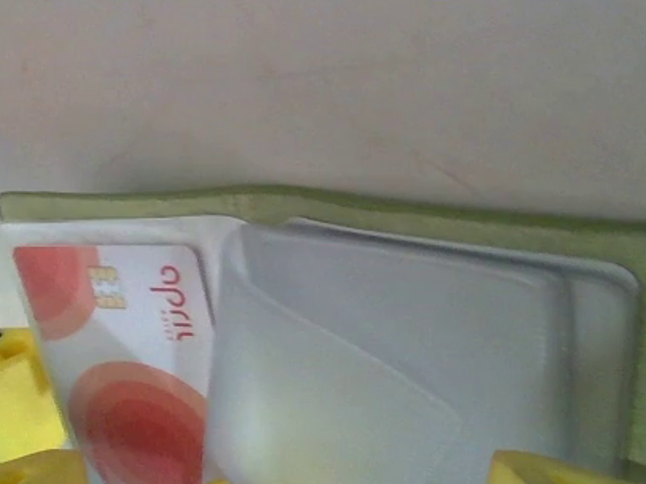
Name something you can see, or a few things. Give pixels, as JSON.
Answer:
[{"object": "raised clear pocket leaf", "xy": [346, 417]}]

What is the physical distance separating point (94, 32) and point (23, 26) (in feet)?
0.132

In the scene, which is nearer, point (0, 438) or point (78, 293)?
point (78, 293)

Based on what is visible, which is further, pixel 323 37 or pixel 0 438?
pixel 0 438

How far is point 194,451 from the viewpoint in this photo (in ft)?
0.528

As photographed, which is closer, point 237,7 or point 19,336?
point 237,7

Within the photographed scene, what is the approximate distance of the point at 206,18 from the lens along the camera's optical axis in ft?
0.428

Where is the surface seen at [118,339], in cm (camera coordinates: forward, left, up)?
(15.4, 5.2, -2.5)

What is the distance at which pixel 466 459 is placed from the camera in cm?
12.1

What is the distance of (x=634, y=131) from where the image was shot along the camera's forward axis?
8.5cm

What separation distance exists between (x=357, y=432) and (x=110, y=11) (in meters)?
0.116

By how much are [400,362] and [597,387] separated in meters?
0.037

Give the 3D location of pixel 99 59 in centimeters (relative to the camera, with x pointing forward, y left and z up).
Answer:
(16.2, 5.9, 4.8)

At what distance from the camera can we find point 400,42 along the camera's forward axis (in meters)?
0.103

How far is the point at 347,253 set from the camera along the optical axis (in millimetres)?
124

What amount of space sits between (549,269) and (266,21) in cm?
6.9

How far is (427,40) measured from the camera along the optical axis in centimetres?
10.0

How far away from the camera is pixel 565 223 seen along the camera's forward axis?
0.095 meters
